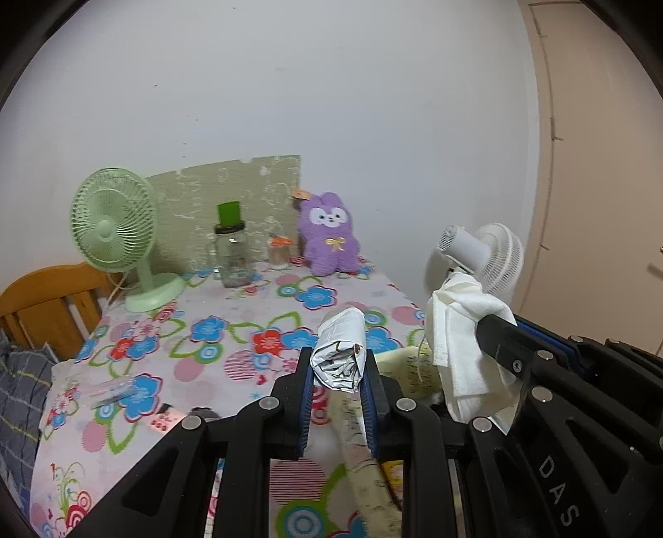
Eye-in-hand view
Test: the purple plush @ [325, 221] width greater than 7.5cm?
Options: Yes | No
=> Yes
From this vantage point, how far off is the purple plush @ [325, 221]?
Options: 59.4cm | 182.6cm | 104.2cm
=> 59.4cm
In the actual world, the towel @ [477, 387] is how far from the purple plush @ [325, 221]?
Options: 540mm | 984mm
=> 540mm
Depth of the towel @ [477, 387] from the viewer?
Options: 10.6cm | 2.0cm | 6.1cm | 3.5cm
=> 10.6cm
